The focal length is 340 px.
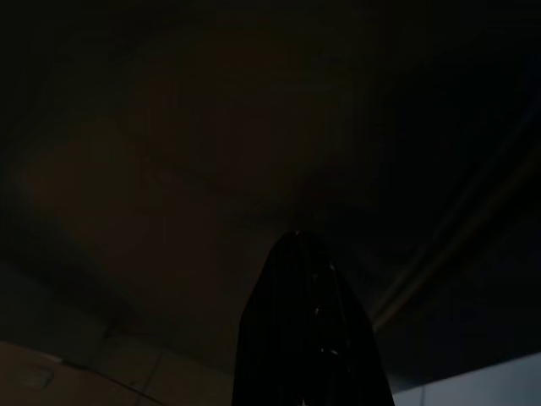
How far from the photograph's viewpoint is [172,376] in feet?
2.693

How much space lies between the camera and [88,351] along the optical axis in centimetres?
77.5

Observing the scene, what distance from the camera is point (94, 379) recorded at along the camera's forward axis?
826 millimetres

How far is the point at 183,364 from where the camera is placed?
0.838 metres

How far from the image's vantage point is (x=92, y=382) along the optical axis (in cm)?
82.3
